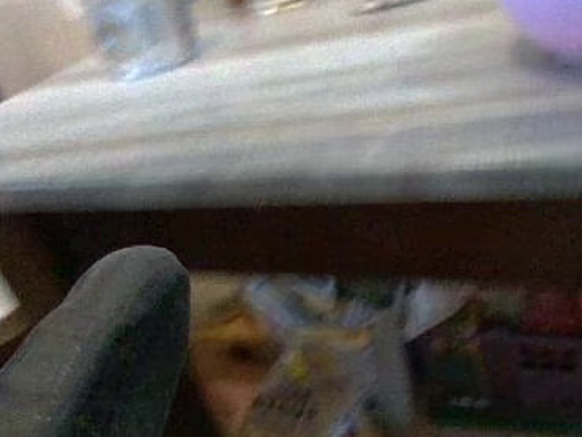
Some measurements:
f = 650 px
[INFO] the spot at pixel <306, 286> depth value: 0.90 meters
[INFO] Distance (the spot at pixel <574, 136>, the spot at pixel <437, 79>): 0.12 meters
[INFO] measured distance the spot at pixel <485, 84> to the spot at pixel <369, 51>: 0.13 meters
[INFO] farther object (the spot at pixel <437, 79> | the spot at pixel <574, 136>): the spot at pixel <437, 79>
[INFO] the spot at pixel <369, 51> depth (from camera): 0.45 meters
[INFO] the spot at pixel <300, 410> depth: 0.89 meters
